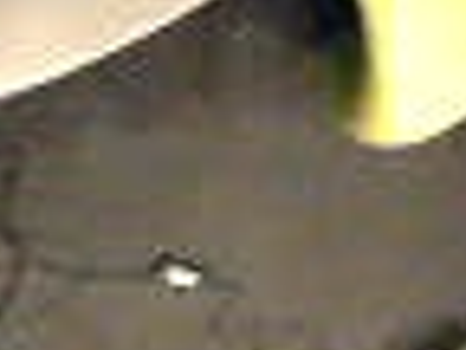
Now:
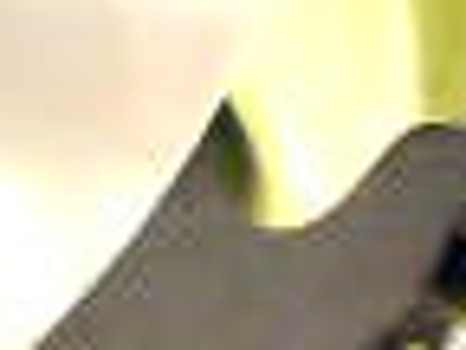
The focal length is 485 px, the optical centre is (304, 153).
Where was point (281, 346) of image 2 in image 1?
[342, 302]
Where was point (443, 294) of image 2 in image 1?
out of view
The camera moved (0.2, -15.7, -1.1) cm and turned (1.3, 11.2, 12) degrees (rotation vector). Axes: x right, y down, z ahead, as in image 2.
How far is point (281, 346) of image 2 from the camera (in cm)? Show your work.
Same point in image 1: (342, 302)
Lens distortion: too large to triangulate
Estimated depth ~ 192.9 cm
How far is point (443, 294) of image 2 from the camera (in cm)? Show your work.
Same point in image 1: out of view, so can't triangulate
Estimated depth ~ 274.9 cm
